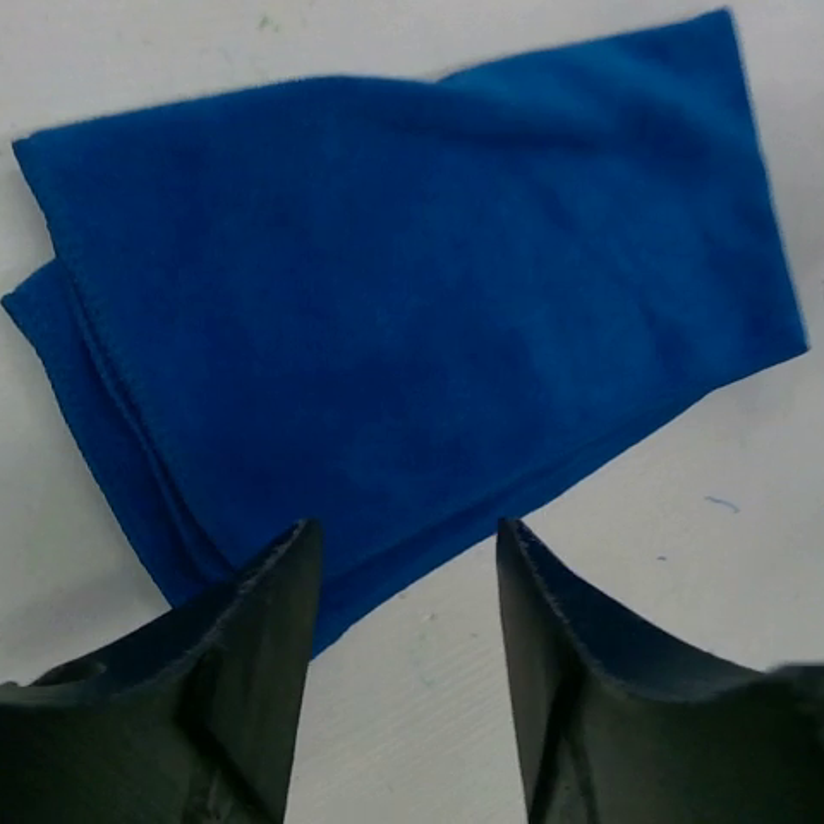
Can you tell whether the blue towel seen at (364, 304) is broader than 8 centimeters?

yes

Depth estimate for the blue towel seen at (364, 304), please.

approx. 22.7 centimeters

